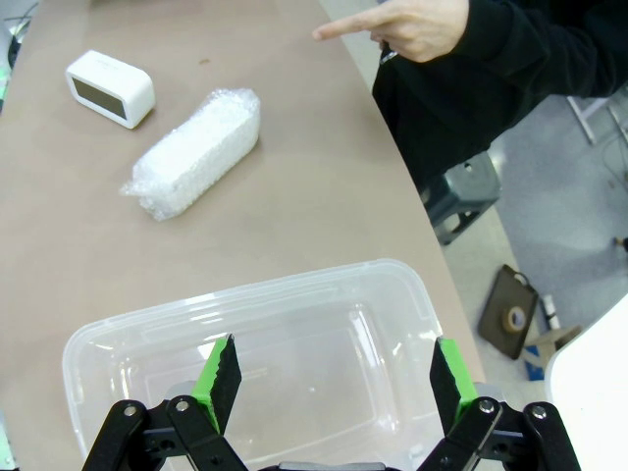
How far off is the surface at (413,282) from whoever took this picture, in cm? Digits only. 31.4
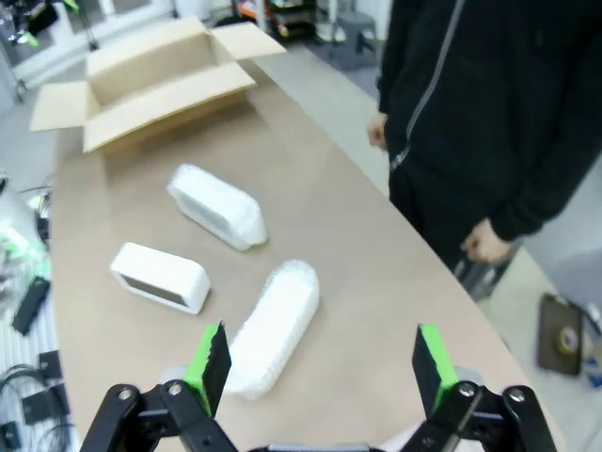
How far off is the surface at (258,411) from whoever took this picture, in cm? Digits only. 37.9
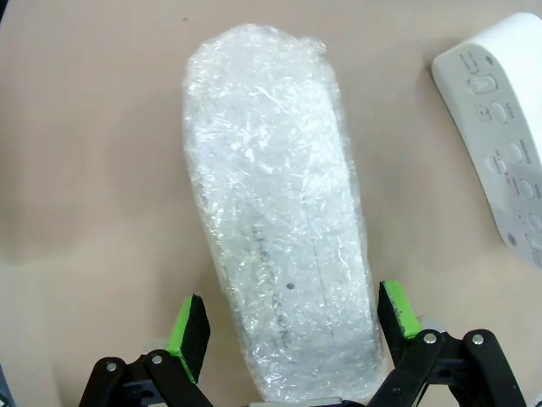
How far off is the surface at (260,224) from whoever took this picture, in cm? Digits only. 9.8
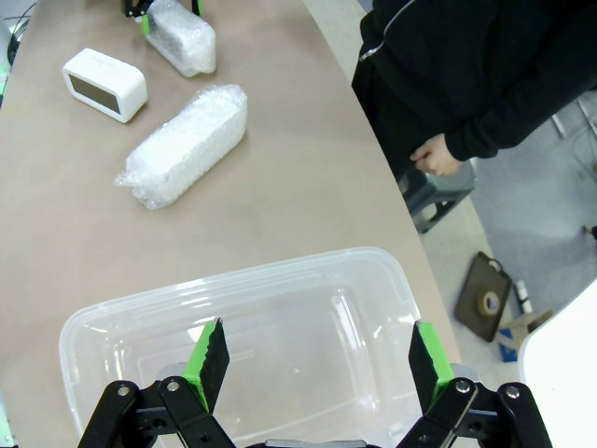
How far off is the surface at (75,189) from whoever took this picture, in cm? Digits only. 37.2
